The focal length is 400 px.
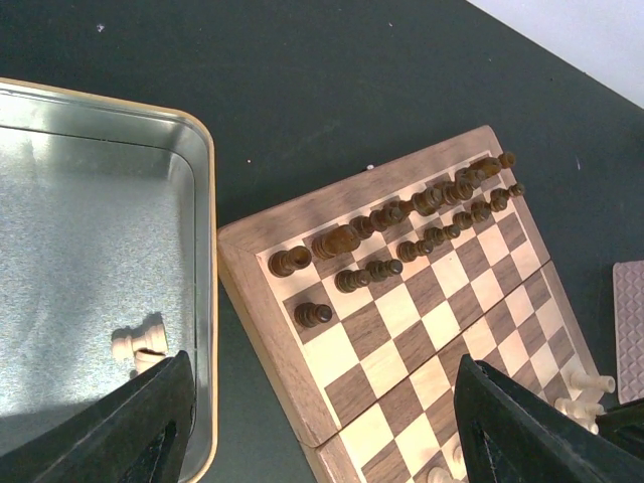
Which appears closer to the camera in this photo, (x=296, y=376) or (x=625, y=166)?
(x=296, y=376)

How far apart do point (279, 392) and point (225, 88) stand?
0.691ft

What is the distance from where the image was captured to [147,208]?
9.29 inches

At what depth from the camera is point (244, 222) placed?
24.1cm

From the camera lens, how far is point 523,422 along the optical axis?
64 mm

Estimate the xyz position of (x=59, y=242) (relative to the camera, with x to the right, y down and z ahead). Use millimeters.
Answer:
(-143, -1, 212)

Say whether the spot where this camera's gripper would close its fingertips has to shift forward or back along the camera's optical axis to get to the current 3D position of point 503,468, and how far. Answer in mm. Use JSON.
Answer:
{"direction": "back", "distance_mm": 18}

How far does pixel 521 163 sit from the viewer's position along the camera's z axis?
1.409ft

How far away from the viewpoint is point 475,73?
1.379 feet

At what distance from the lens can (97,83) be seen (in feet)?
0.786

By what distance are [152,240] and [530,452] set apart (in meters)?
0.221

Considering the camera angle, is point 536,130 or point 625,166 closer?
point 536,130

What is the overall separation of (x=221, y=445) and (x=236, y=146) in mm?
192

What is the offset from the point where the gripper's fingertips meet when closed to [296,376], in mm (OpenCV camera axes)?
(-17, 47, 142)

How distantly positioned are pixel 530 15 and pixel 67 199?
21.53 inches

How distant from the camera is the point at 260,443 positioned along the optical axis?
244 millimetres

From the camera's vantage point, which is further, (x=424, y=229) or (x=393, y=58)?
(x=393, y=58)

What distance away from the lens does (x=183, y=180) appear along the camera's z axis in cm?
24.8

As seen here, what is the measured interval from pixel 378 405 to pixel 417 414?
3.4cm

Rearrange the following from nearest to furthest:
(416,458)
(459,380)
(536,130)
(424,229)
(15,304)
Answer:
(459,380) < (15,304) < (416,458) < (424,229) < (536,130)

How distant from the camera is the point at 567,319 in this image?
1.229ft

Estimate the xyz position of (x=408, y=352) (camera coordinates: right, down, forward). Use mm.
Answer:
(60, 77, 279)

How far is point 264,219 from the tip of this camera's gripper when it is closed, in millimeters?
163

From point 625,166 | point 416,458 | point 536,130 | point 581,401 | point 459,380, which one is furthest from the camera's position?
point 625,166

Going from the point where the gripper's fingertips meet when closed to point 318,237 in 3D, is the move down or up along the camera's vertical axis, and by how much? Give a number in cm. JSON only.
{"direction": "up", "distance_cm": 3.7}

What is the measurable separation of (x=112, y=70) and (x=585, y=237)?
0.502 metres

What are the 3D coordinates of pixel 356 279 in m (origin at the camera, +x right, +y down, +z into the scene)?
(0.021, 0.022, 0.247)
